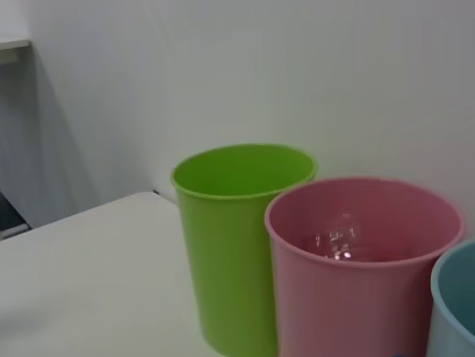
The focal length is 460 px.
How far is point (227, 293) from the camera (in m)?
0.516
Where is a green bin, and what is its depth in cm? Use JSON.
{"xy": [222, 207], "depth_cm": 45.3}
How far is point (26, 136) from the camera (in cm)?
194.9
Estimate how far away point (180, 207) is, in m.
0.502
